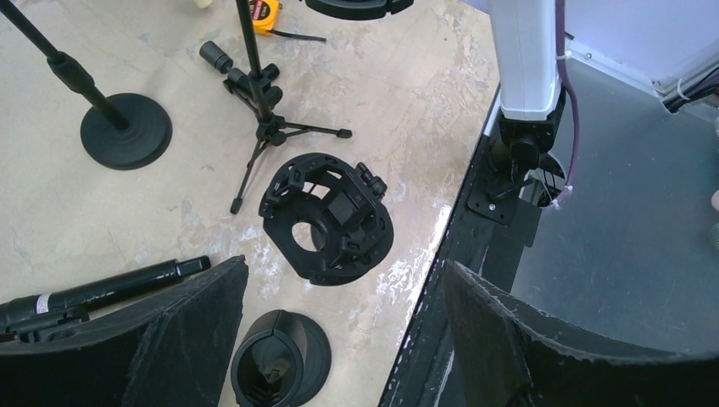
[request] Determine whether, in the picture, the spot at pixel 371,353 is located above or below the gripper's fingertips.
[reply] Below.
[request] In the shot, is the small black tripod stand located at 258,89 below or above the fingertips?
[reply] Above.
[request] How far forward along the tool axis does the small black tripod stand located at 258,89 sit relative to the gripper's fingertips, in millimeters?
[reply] 260 millimeters.
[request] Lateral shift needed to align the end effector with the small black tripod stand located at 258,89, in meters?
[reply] Left: 0.102 meters.
